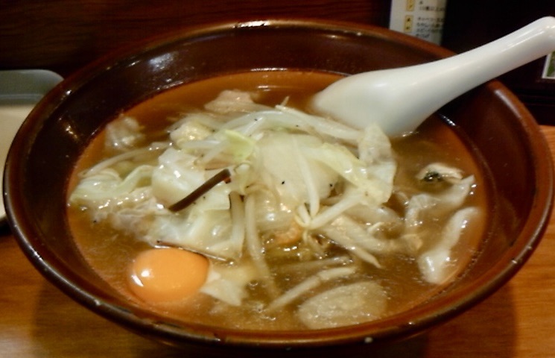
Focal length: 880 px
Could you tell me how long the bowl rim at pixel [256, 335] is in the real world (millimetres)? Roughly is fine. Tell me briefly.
About 220 millimetres.
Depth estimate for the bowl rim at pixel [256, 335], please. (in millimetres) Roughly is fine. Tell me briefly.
Close to 336 millimetres.
